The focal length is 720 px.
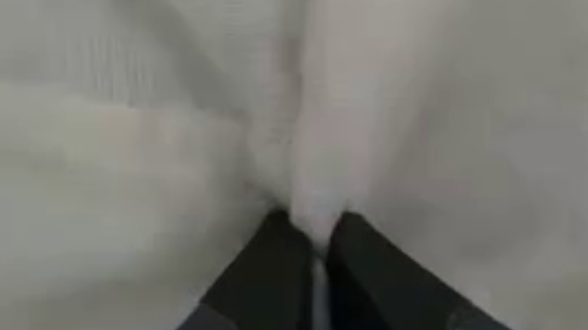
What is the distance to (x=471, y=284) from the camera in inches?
4.59

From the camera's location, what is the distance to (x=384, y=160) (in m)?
0.111

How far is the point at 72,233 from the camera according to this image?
0.106m

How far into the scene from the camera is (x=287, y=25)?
10.4cm

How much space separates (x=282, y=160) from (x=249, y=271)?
2.8cm

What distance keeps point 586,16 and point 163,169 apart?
2.69 inches

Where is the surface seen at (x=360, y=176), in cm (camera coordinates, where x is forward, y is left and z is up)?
(11.0, -1.0, -0.2)

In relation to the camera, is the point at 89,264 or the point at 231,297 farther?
the point at 89,264

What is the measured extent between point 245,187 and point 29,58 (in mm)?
37

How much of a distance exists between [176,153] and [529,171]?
0.180 ft

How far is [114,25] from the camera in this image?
0.102 metres

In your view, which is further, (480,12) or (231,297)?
(480,12)

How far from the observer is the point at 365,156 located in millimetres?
110

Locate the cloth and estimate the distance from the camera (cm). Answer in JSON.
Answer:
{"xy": [200, 52], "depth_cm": 10.3}

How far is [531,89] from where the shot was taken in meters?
0.113

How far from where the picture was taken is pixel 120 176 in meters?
0.106

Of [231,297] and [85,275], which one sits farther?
[85,275]

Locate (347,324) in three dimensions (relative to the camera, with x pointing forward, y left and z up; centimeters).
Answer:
(8.6, -0.6, -1.9)
